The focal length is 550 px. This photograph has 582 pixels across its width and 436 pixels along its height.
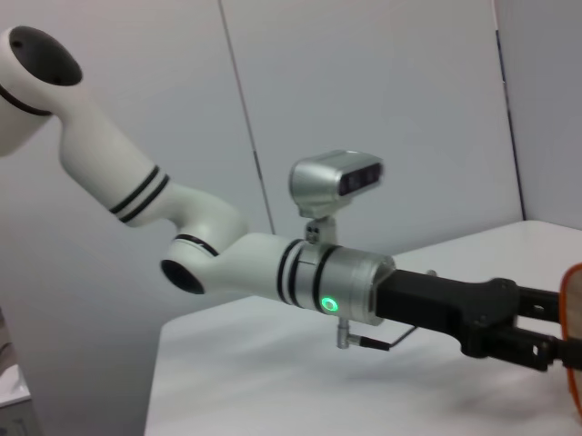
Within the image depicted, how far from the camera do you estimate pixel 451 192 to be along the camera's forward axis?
0.863 meters

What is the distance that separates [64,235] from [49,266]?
0.049 m

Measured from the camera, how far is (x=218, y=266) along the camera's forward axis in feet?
1.679

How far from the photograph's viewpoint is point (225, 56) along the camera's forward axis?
75.7 centimetres

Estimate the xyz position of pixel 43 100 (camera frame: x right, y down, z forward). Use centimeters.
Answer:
(-21.2, -9.9, 46.4)

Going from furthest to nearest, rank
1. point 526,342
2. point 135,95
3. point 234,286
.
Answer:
point 135,95 > point 234,286 > point 526,342

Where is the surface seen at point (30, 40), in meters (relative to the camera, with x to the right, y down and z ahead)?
(-0.219, -0.148, 0.457)

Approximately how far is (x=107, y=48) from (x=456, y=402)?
599 millimetres

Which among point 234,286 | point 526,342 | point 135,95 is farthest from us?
point 135,95

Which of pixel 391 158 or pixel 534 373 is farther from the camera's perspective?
pixel 391 158

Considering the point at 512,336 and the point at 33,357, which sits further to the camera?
the point at 33,357

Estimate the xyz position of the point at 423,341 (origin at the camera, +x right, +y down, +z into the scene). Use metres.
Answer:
(0.133, 0.130, 0.584)

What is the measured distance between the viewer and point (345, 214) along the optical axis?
33.11 inches

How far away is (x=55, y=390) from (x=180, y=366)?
10.76 inches

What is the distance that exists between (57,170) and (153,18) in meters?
0.239

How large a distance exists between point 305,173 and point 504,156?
21.00 inches

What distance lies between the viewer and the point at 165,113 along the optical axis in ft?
2.488

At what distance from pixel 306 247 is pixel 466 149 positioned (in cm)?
46.5

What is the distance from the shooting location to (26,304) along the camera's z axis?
0.775m

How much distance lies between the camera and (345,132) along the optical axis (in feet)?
2.663

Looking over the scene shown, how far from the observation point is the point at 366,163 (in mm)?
457

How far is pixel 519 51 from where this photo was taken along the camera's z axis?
0.800 meters
